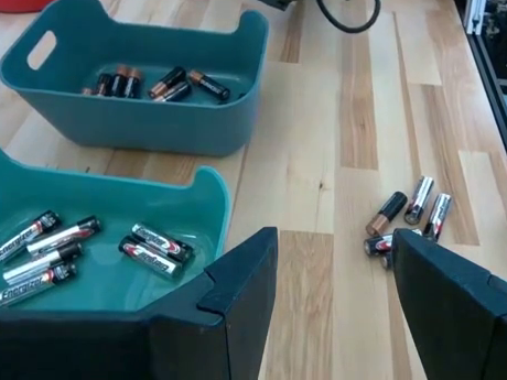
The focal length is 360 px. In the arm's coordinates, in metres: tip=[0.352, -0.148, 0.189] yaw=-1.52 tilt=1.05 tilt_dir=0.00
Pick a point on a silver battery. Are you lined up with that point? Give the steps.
Silver battery: pixel (442, 204)
Going straight down, the gripper lands at: (295, 379)
Offset right in the picture ≈ 0.127 m
Offset up in the picture ≈ 0.139 m
Picture right, in the arm's axes = (cos(yaw), sin(yaw)) = (cos(-1.52), sin(-1.52)) = (0.051, -0.999)
Picture up, in the arm's axes = (-sin(yaw), cos(yaw)) = (0.999, 0.051)
Move = offset right × picture right + offset up × picture up = 0.127 × (0.051, -0.999) + 0.139 × (0.999, 0.051) = (0.145, -0.120) m
Target = tip + move = (0.352, -0.148) + (0.145, -0.120) = (0.497, -0.268) m
Distance to move = √(0.145² + (-0.120)²) = 0.188 m
Lined up (within 0.02 m)? 0.188 ≥ 0.02, so no
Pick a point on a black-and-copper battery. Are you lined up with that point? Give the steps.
Black-and-copper battery: pixel (87, 226)
Going straight down, the gripper lands at: (295, 379)
Offset right in the picture ≈ -0.171 m
Offset up in the picture ≈ 0.102 m
Picture right, in the arm's axes = (cos(yaw), sin(yaw)) = (cos(-1.52), sin(-1.52)) = (0.051, -0.999)
Picture up, in the arm's axes = (-sin(yaw), cos(yaw)) = (0.999, 0.051)
Move = offset right × picture right + offset up × picture up = -0.171 × (0.051, -0.999) + 0.102 × (0.999, 0.051) = (0.093, 0.176) m
Target = tip + move = (0.352, -0.148) + (0.093, 0.176) = (0.445, 0.028) m
Distance to move = √(0.093² + 0.176²) = 0.199 m
Lined up (within 0.02 m)? 0.199 ≥ 0.02, so no
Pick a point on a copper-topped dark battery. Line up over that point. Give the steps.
Copper-topped dark battery: pixel (396, 203)
Going straight down, the gripper lands at: (295, 379)
Offset right in the picture ≈ 0.084 m
Offset up in the picture ≈ 0.138 m
Picture right, in the arm's axes = (cos(yaw), sin(yaw)) = (cos(-1.52), sin(-1.52)) = (0.051, -0.999)
Picture up, in the arm's axes = (-sin(yaw), cos(yaw)) = (0.999, 0.051)
Move = offset right × picture right + offset up × picture up = 0.084 × (0.051, -0.999) + 0.138 × (0.999, 0.051) = (0.142, -0.077) m
Target = tip + move = (0.352, -0.148) + (0.142, -0.077) = (0.494, -0.225) m
Distance to move = √(0.142² + (-0.077)²) = 0.162 m
Lined up before moving (within 0.02 m)? 0.162 ≥ 0.02, so no
